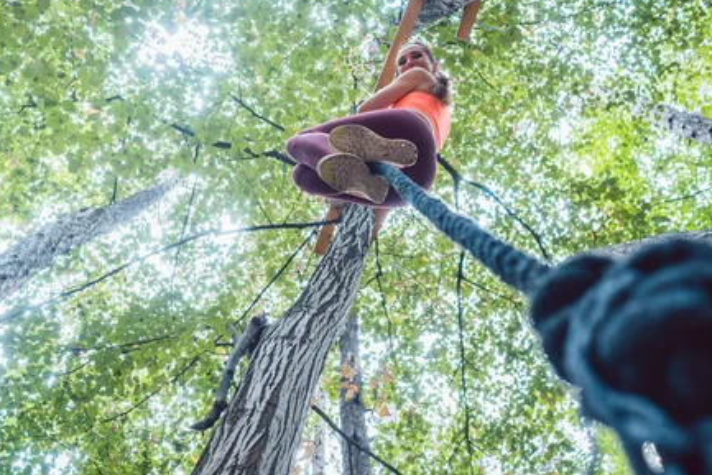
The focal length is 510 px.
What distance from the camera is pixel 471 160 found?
7280mm

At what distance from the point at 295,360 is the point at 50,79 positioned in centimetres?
286

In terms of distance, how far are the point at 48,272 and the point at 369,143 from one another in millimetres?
7729

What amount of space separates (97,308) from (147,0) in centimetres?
591

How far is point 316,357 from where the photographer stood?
2.93 m

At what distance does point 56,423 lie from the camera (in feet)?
17.4

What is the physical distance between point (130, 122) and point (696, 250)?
4.69 m

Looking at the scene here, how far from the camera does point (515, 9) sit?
16.6 ft

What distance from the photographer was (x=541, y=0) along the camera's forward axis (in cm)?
805

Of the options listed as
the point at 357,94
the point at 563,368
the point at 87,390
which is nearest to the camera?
the point at 563,368

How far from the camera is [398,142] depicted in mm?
2813

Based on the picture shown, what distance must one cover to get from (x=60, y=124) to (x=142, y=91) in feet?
2.21

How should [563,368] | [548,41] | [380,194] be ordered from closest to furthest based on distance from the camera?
[563,368], [380,194], [548,41]

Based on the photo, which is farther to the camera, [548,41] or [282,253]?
[548,41]

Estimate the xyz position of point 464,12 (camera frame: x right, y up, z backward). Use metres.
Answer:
(0.97, 2.01, -4.47)

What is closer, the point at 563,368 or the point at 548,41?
the point at 563,368

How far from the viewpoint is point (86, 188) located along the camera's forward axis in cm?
971

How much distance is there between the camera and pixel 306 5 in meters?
4.32

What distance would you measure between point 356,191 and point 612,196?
15.0 ft

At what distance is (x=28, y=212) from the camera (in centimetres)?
906

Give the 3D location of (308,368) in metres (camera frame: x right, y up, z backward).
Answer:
(-0.26, -0.72, -2.82)

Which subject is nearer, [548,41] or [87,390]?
[87,390]

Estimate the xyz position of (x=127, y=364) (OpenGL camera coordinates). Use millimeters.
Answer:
(-2170, -1202, -4915)
